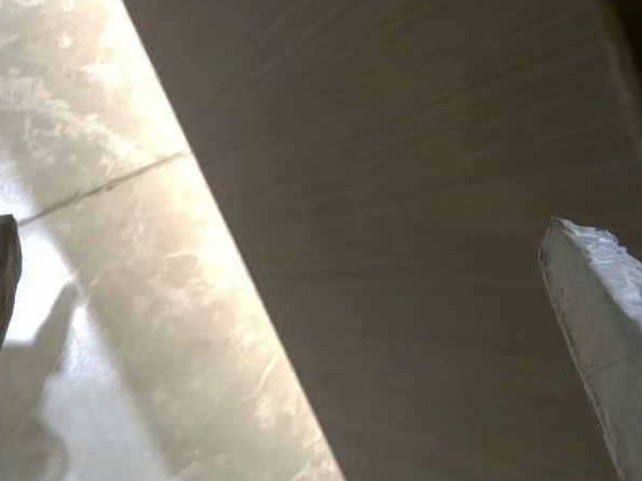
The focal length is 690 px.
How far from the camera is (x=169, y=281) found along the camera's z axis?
55.9cm

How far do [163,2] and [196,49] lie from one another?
32 millimetres

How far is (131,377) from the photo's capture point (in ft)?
1.766

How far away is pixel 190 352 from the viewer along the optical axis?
56.2 centimetres

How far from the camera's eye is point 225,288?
581mm

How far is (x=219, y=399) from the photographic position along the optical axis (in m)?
0.571

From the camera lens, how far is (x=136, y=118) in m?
0.557

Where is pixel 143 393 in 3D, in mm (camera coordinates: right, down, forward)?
(-144, 124, 542)

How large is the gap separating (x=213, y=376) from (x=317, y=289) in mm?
277

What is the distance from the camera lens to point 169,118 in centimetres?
57.0

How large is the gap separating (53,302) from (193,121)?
237 millimetres

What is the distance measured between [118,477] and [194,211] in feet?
0.737

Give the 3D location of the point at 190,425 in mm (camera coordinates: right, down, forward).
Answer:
(-108, 153, 558)

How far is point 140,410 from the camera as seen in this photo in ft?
1.771

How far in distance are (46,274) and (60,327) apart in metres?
0.042

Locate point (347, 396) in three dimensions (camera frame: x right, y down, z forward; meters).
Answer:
(0.013, 0.078, 0.349)

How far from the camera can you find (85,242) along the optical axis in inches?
20.88

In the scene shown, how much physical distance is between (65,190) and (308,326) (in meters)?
0.273
